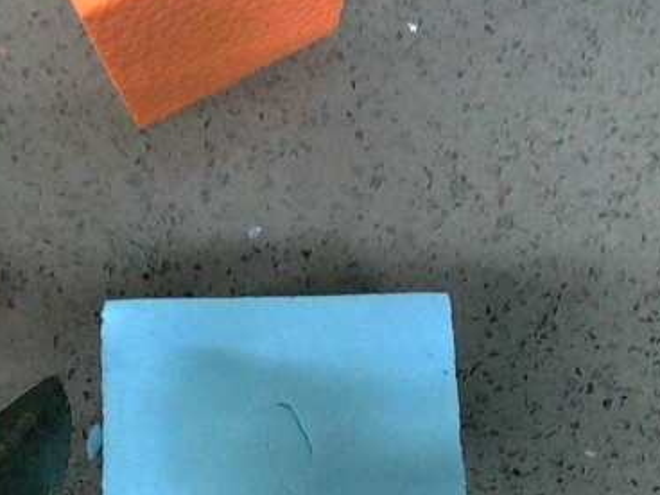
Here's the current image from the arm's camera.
Pixel (303, 443) vs pixel (239, 160): is the first one nearer the camera? Yes
Tell me the distance between pixel (239, 160) and pixel (648, 393). In centimetres, please. 11.9 cm
How far off is pixel (149, 108) from pixel (628, 373), in centimetres? 13.7 cm
For this image, is the camera closer to pixel (465, 375) or not, when compared with pixel (47, 460)? No
is pixel (648, 393) further away than 30 cm from cam No
